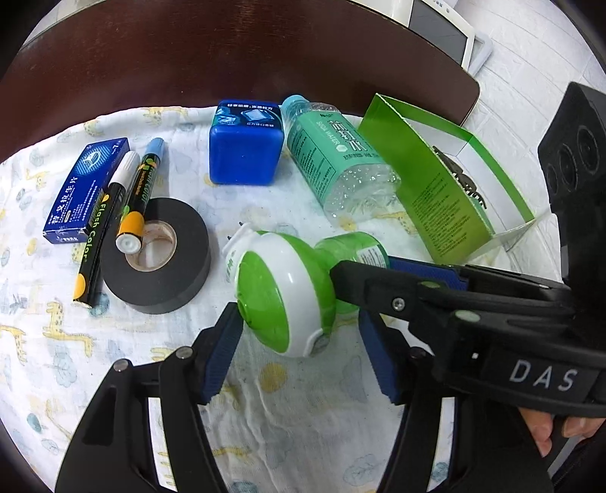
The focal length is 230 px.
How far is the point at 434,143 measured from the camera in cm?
32.8

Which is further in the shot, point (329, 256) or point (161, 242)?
point (161, 242)

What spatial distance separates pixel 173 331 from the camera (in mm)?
112

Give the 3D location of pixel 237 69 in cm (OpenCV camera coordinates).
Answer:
(-6.6, -17.7, 17.3)

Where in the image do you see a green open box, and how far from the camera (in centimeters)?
(436, 178), 18.1 centimeters

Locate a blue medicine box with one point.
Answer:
[85, 190]

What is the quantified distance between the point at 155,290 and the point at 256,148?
0.114m

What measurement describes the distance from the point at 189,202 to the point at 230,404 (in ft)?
0.463

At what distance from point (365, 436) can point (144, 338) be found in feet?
0.483

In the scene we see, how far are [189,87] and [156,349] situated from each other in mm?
230

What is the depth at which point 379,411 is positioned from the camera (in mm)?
117

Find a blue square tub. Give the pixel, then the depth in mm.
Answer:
(244, 146), 147 mm

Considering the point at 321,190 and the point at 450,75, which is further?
the point at 450,75

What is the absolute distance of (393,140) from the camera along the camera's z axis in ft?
0.719

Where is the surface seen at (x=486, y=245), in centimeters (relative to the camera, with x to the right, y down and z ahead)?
(16.2, -0.3, 15.9)

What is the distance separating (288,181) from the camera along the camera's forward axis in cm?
19.7

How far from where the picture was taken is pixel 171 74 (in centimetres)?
14.8

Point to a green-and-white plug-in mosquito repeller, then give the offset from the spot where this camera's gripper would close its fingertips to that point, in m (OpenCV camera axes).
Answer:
(282, 292), offset (-0.008, -0.017, -0.040)

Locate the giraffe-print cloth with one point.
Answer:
(284, 410)

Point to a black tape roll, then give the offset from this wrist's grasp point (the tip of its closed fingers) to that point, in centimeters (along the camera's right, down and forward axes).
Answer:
[157, 254], offset (-9.7, -3.1, 0.1)

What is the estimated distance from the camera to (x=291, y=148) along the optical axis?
0.197 m

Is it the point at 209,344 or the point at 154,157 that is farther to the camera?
the point at 154,157

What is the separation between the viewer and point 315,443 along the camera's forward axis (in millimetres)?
98
